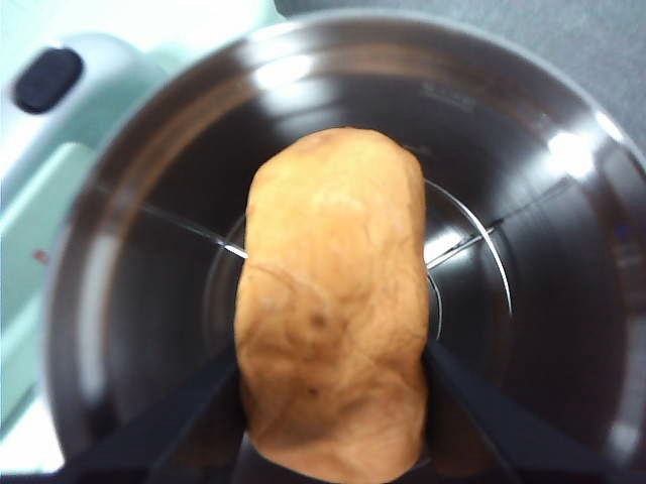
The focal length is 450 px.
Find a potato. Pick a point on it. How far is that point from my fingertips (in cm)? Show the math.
Where the fingertips would meet: pixel (334, 349), depth: about 12.3 cm
Potato: pixel (333, 301), depth: about 9.4 cm
Forward = object depth - fingertip depth = 9.4 - 12.3 = -2.9 cm
Right of the fingertips: about -0.1 cm
Down from the fingertips: about -1.7 cm
Distance = sqrt(forward^2 + right^2 + down^2) = sqrt((-2.9)^2 + (-0.1)^2 + (-1.7)^2) = 3.4 cm
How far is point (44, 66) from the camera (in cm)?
13.3
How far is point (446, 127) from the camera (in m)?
0.14
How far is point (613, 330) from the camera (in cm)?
12.3
